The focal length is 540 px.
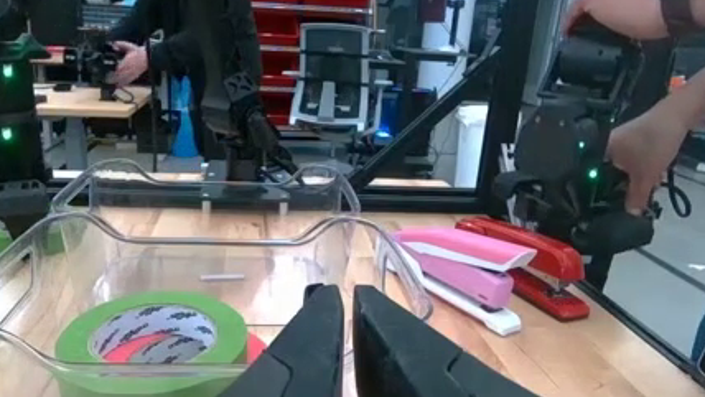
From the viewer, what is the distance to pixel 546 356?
18.04 inches

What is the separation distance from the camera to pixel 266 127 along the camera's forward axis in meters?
0.71

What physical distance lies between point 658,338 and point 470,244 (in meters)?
0.18

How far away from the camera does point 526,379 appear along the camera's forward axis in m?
0.42

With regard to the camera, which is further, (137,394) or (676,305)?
(676,305)

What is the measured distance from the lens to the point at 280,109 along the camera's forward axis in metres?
3.58

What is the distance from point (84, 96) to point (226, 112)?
6.008ft

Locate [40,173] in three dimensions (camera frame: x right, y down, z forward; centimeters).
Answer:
(-31.2, -2.5, 50.6)

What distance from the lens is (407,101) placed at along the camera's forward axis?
4126mm

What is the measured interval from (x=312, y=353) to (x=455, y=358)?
19 mm

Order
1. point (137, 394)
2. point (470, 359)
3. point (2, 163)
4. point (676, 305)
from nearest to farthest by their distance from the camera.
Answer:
point (470, 359) → point (137, 394) → point (2, 163) → point (676, 305)

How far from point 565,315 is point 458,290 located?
0.10 metres

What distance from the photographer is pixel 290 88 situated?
3.55 metres

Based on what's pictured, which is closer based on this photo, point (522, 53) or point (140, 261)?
point (140, 261)

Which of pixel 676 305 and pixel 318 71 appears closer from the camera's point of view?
pixel 676 305

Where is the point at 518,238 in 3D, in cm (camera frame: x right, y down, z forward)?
(16.9, 4.2, 56.8)

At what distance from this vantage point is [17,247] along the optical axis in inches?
12.72

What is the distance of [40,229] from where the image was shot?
0.36 meters

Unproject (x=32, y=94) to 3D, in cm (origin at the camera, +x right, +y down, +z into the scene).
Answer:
(-31.4, -10.2, 49.6)

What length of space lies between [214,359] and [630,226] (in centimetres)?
46.5

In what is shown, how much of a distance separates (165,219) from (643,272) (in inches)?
108.88

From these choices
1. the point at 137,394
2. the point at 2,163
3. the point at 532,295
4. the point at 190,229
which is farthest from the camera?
the point at 190,229

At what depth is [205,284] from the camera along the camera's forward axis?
1.668 ft
